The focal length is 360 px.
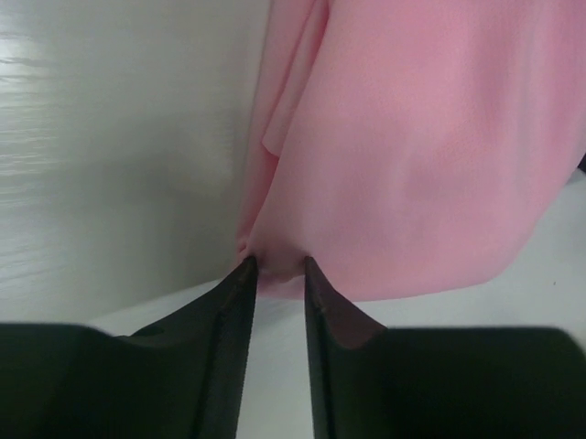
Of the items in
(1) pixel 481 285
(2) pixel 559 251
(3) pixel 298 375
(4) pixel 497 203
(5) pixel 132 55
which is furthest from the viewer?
(2) pixel 559 251

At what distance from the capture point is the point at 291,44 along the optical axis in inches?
4.60

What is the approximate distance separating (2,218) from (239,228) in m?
0.076

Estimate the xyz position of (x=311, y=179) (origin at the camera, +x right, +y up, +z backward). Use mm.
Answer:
(7, 16, -132)

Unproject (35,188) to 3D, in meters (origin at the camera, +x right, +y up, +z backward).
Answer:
(-0.077, 0.010, -0.106)

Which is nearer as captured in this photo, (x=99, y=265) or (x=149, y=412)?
(x=149, y=412)

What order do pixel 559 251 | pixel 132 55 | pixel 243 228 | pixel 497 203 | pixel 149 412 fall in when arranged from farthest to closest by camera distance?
pixel 559 251 > pixel 497 203 > pixel 243 228 > pixel 132 55 > pixel 149 412

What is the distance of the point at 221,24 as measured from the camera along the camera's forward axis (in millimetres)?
111

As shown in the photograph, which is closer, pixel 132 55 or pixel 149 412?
pixel 149 412

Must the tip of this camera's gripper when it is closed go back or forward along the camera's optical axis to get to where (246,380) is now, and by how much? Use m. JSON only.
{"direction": "forward", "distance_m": 0.034}

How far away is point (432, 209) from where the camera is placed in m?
0.159

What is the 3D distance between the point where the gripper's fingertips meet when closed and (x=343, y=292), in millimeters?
39

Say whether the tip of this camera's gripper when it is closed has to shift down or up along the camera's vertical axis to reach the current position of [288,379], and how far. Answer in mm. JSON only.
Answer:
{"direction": "down", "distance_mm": 70}

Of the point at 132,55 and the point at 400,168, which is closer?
the point at 132,55

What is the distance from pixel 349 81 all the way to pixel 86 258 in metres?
0.106

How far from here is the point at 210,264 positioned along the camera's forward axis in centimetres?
14.5

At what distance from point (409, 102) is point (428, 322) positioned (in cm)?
16.6

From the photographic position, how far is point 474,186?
0.162 meters

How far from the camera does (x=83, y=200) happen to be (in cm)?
11.4

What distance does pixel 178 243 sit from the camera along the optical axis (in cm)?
13.5

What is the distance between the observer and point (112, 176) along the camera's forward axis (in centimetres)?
11.5

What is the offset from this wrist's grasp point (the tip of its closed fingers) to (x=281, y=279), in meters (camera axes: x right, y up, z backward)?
(0.001, -0.008, -0.007)

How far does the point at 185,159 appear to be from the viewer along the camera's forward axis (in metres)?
0.123

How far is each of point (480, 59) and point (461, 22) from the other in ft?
0.063

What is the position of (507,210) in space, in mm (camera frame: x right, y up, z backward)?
(110, 6, -183)

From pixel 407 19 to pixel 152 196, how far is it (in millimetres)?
103

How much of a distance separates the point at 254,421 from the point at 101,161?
0.532 ft
